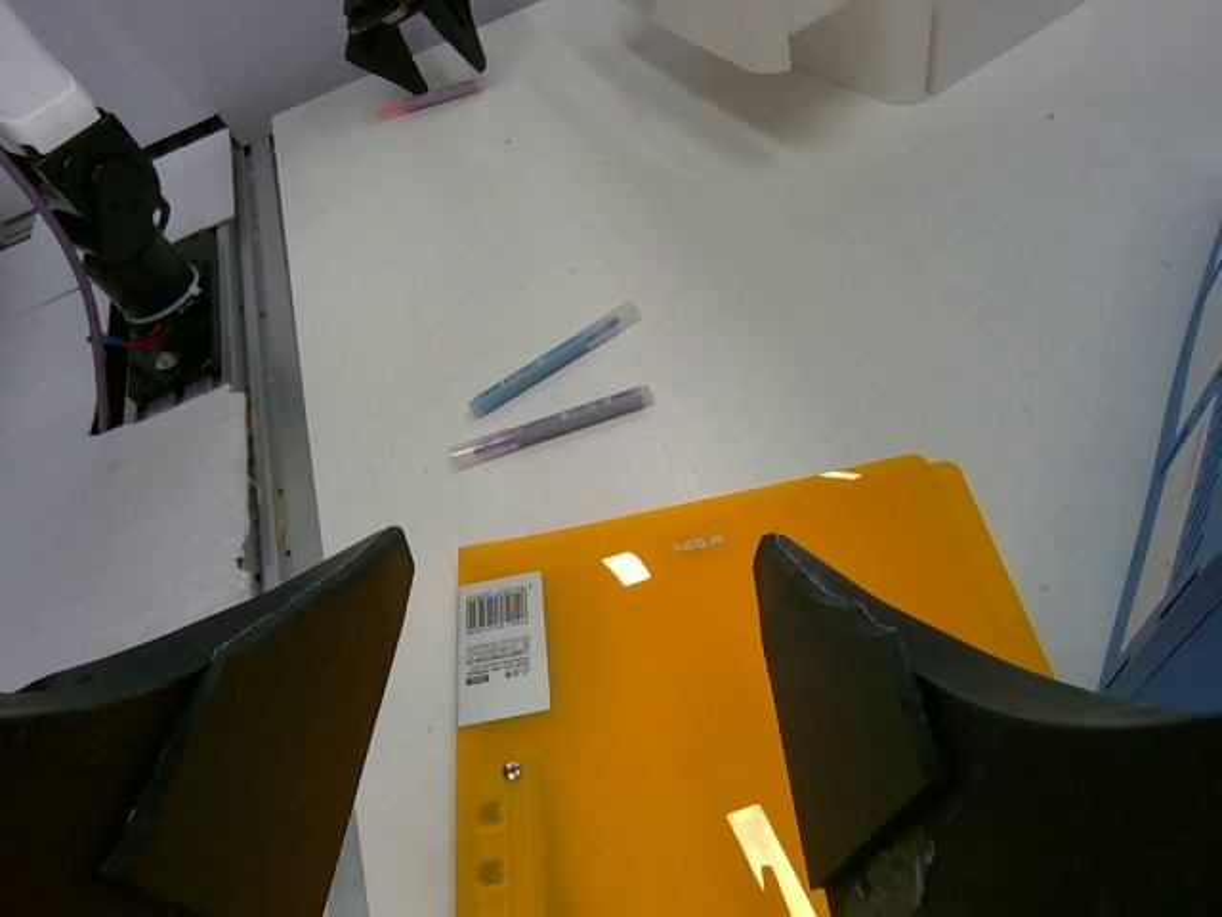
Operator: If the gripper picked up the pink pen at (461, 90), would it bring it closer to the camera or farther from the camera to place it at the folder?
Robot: Closer
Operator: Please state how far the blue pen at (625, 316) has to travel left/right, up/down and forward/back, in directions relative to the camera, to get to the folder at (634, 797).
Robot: 0.001 meters right, 0.228 meters down, 0.172 meters back
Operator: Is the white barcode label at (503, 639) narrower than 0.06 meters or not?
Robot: Yes
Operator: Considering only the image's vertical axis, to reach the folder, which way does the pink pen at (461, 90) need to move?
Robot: Down
